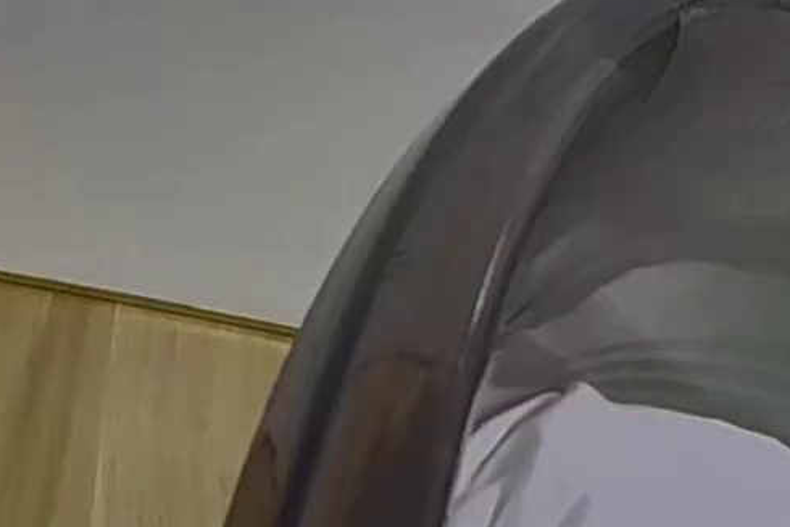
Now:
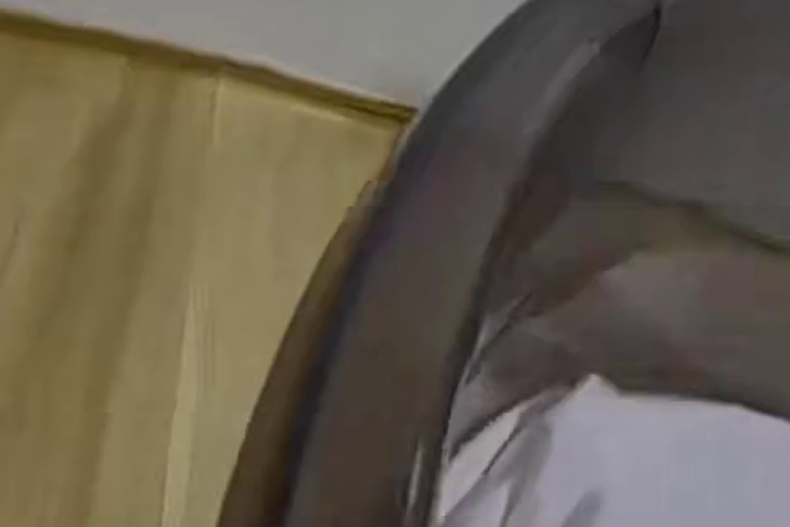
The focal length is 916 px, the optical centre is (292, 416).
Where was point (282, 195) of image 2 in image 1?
[160, 384]
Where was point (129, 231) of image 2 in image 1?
[55, 413]
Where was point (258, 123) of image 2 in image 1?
[145, 334]
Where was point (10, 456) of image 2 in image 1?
out of view
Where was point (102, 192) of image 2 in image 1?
[38, 388]
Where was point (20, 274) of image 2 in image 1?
out of view
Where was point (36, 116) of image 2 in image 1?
out of view
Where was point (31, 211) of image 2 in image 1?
out of view
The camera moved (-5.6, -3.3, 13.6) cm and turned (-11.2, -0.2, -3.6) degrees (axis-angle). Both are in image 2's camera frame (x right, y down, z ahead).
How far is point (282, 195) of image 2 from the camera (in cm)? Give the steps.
In image 1: (160, 384)
Lens distortion: small
Without the rotation = (160, 384) rotated by (11.2, 0.2, 3.6) degrees = (168, 193)
Parallax in x = 168 - 282 = -114 px
Pixels from centre = 168 - 292 = -124 px
Depth = (focal length · move right - pixels from centre · move ahead) / parallax = (916 · (-5.6) - (-124) · 13.6) / (-114) = (-5129.6 - (-1686.4)) / (-114) = -3443.2 / (-114) = 30.2 cm
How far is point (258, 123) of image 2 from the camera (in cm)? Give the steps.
In image 1: (145, 334)
Lens distortion: too large to triangulate
Depth by eye ≈ 30.7 cm
